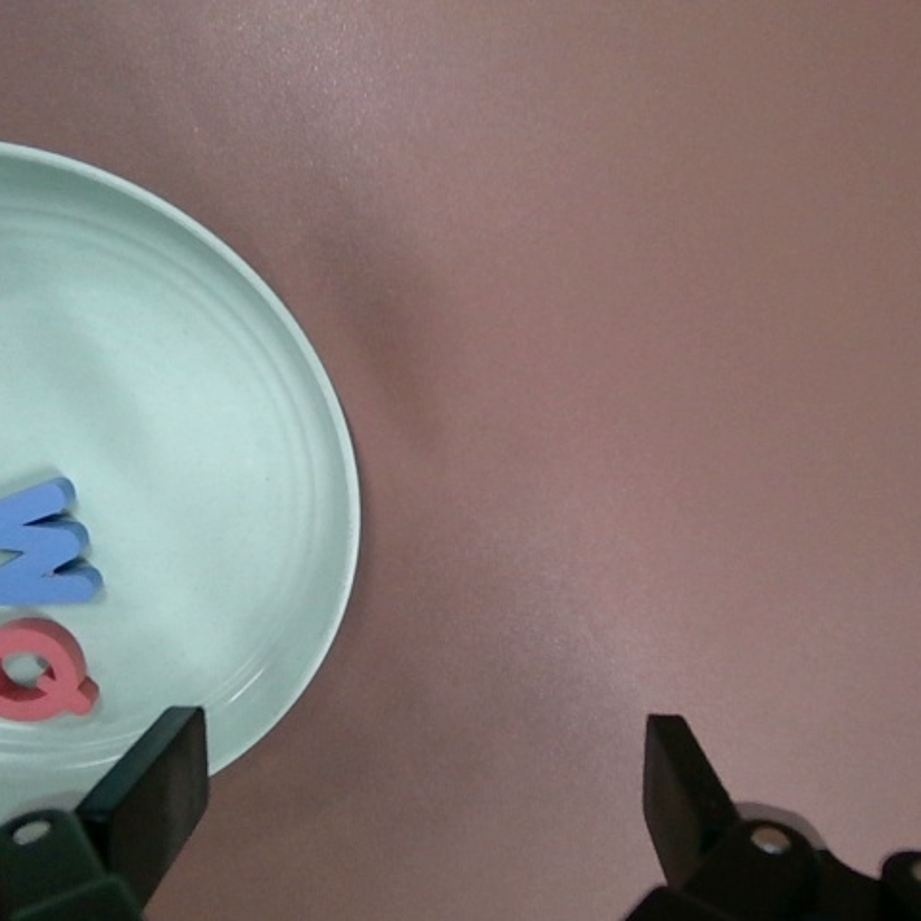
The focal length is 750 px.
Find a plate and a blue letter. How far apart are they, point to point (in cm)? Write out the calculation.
Plate: at (56, 327), depth: about 21.8 cm
Blue letter: at (22, 522), depth: about 21.9 cm
Gap in the image plane: about 5.9 cm
Depth gap = 21.9 - 21.8 = 0.1 cm
Straight-line distance = sqrt(gap in the image plane^2 + depth gap^2) = sqrt(5.9^2 + 0.1^2) = 5.9 cm
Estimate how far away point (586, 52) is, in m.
0.228
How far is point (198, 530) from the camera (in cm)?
23.7
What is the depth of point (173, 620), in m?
0.241
